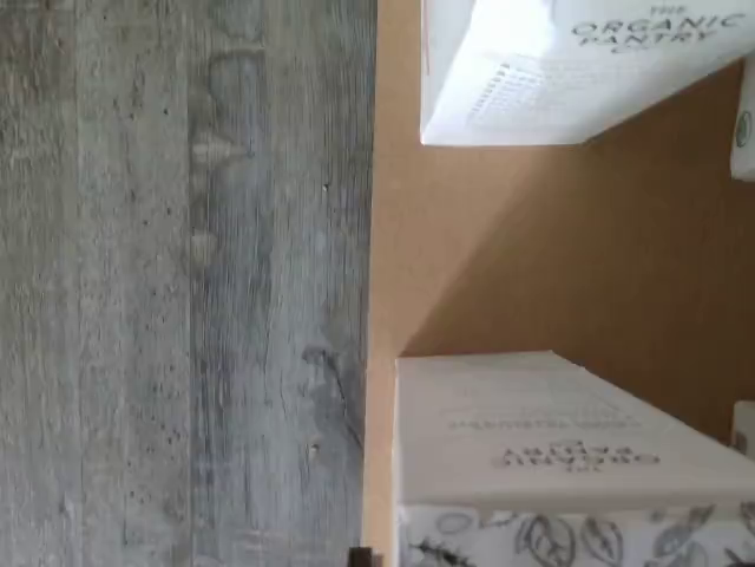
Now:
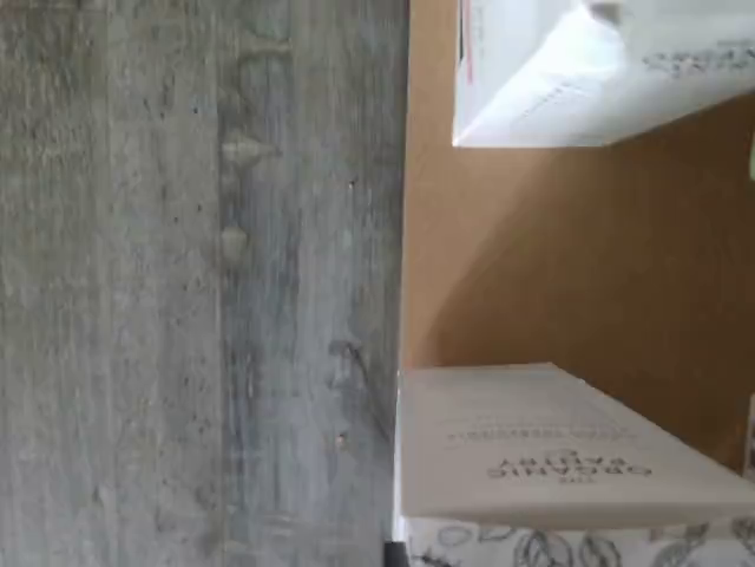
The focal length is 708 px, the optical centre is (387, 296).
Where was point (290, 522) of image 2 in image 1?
[262, 536]
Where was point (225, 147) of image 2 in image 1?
[196, 148]
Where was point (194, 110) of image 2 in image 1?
[164, 111]
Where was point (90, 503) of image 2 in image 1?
[55, 515]
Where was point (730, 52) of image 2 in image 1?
[667, 21]
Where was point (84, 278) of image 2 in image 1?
[50, 282]
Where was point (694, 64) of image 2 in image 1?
[630, 35]
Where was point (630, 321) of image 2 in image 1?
[607, 327]
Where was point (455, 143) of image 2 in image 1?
[423, 141]
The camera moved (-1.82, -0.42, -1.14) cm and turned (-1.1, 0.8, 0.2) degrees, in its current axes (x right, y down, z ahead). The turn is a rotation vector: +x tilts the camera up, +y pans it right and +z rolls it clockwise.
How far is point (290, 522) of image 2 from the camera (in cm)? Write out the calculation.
Match in image 1: (262, 536)
Lens distortion: small
With the camera's turn undone = (262, 536) rotated by (1.1, -0.8, -0.2) degrees = (253, 522)
Shift in x = 253 − 290 = -37 px
Pixels from centre = 253 − 387 = -134 px
Depth = (focal length × move right − pixels from centre × move ahead) ÷ shift = (708 × (-1.82) − (-134) × (-1.14)) ÷ (-37) = (-1288.56 − 152.76) ÷ (-37) = -1441.32 ÷ (-37) = 39.0 cm
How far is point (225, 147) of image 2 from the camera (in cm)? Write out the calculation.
Match in image 1: (196, 148)
Lens distortion: small
With the camera's turn undone = (196, 148) rotated by (1.1, -0.8, -0.2) degrees = (184, 134)
Shift in x = 184 − 225 = -41 px
Pixels from centre = 184 − 387 = -203 px
Depth = (focal length × move right − pixels from centre × move ahead) ÷ shift = (708 × (-1.82) − (-203) × (-1.14)) ÷ (-41) = (-1288.56 − 231.42) ÷ (-41) = -1519.98 ÷ (-41) = 37.1 cm
